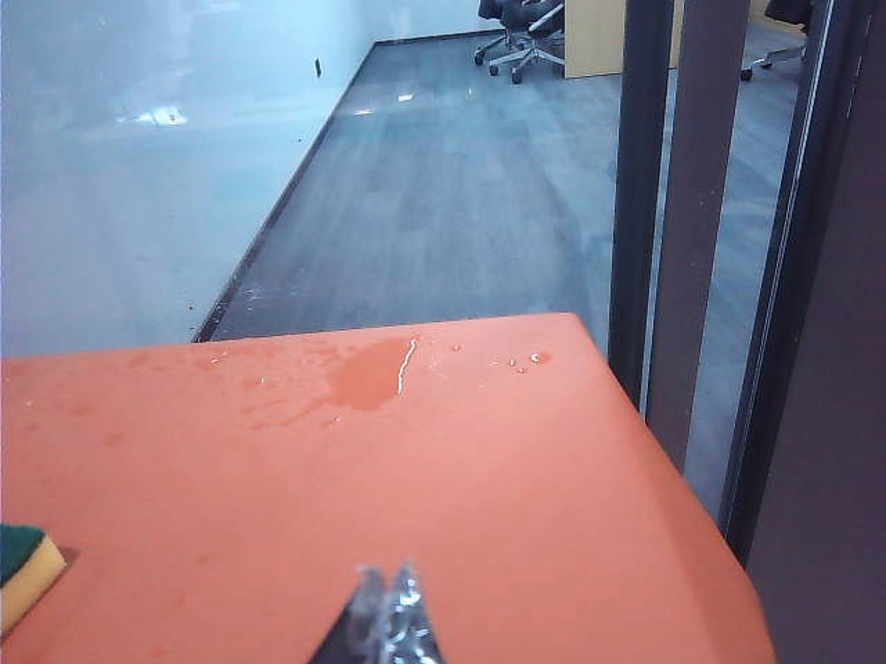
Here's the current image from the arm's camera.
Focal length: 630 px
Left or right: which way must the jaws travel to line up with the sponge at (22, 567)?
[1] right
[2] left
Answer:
[2]
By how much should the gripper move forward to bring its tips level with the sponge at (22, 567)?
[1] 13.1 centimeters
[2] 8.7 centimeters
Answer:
[1]
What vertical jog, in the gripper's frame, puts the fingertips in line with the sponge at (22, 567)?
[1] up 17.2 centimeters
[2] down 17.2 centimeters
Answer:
[2]
